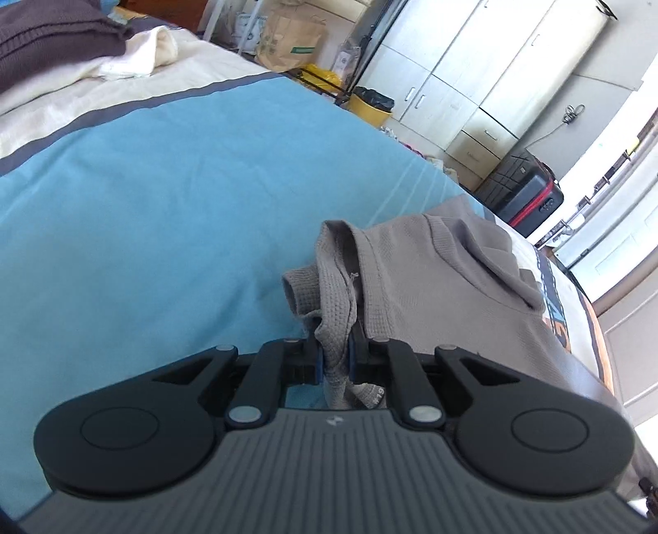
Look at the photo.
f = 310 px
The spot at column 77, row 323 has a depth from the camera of 6 inches.
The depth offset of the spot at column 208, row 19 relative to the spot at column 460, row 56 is -13 inches.
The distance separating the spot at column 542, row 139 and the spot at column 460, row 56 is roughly 26 inches.
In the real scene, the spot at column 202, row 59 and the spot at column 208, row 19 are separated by 34 inches, point to point.
